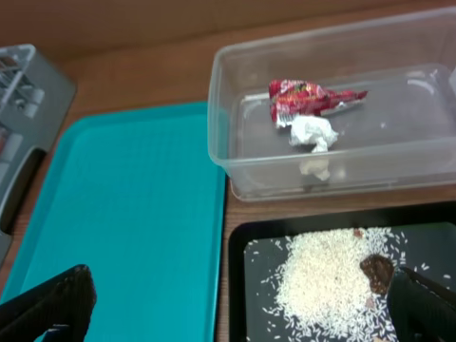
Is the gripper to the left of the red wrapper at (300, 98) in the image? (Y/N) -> Y
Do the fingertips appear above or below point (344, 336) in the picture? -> Above
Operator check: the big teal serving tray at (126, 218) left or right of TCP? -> Left
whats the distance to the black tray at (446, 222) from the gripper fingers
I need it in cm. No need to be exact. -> 34 centimetres
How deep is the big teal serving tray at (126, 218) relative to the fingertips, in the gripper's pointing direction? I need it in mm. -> 301 millimetres
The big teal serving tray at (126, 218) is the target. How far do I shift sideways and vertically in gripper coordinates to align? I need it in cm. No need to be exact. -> Left by 16 centimetres, then down by 18 centimetres
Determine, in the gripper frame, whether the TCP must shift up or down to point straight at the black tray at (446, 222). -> Down
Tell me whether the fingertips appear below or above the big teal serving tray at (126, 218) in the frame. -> Below
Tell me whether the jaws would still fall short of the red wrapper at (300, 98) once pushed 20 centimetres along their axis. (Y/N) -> Y
